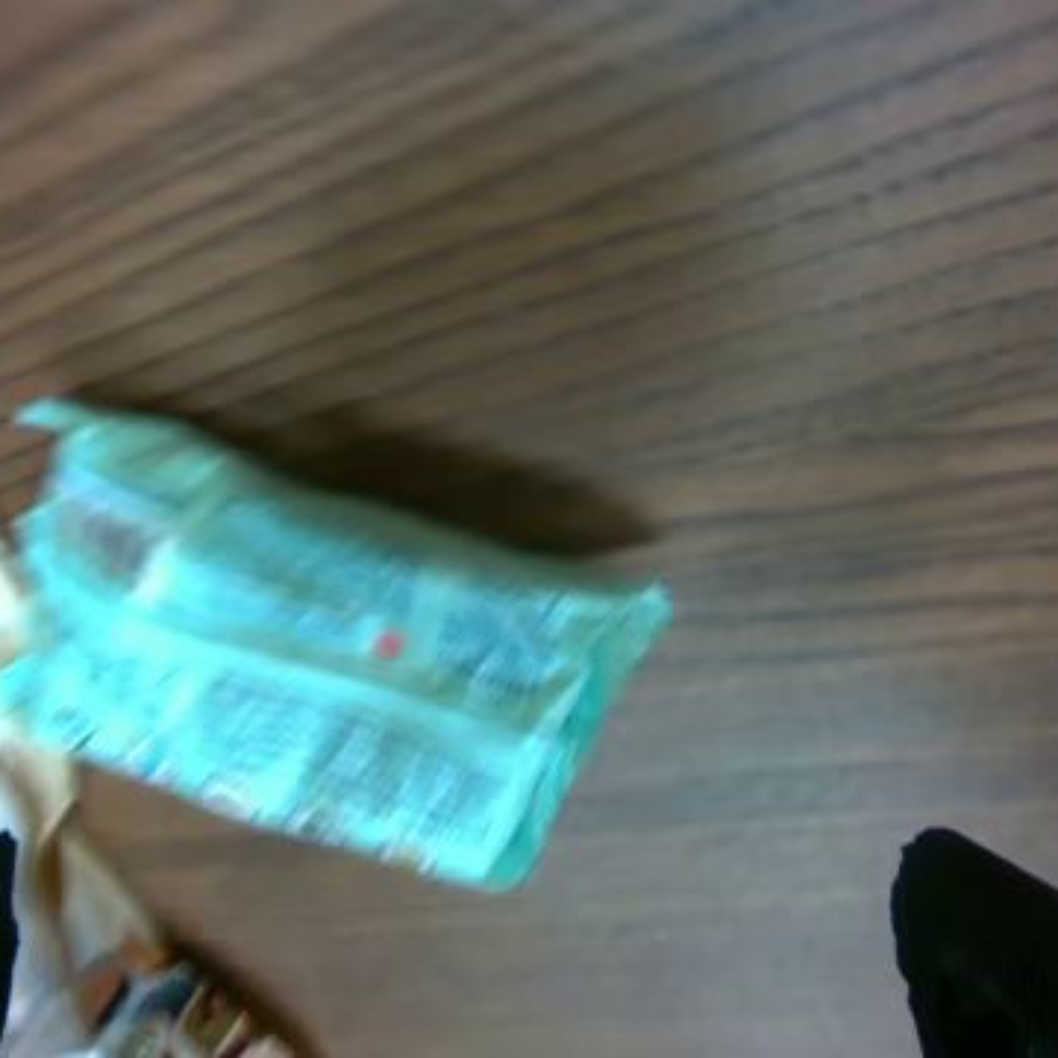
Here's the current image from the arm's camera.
Input: Along its longest axis, how long is the packet @ [345, 671]?
Output: approximately 11.7cm
Input: Checking: how far is the packet @ [345, 671] from my camera right now?
Output: approximately 18.4cm
